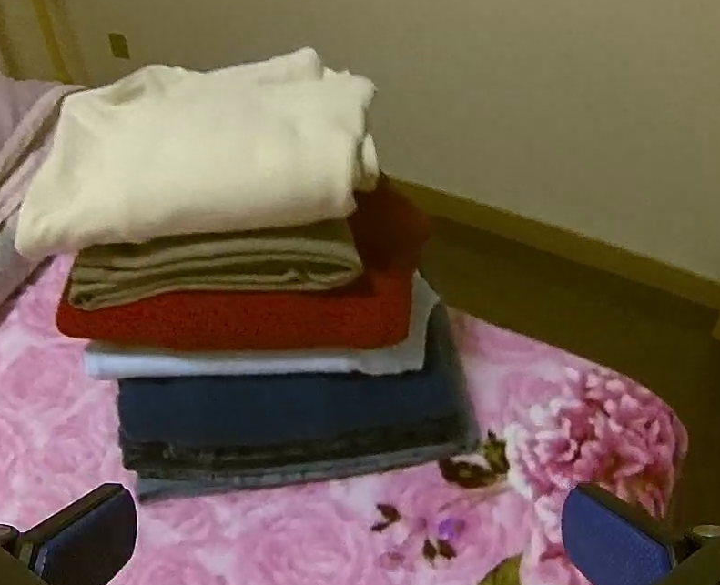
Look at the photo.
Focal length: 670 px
distance from camera to the surface at (x=530, y=52) (mm) ... 1410
nearer the camera, the surface at (x=29, y=351) or the surface at (x=227, y=84) ... surface at (x=227, y=84)
depth at the surface at (x=110, y=193) (mm) ... 468
which nearer the surface at (x=643, y=98) vs the surface at (x=621, y=394) ... surface at (x=621, y=394)
